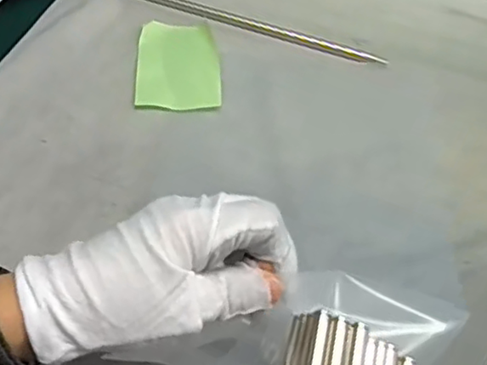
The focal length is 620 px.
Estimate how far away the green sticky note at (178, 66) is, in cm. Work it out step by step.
Endpoints: (177, 25), (177, 112)
Real span ≈ 6.6 cm
Span in the image = 112 - 25 = 87 px
Depth = focal length · real span / span in the image = 620 · 6.6 / 87 = 47.0 cm
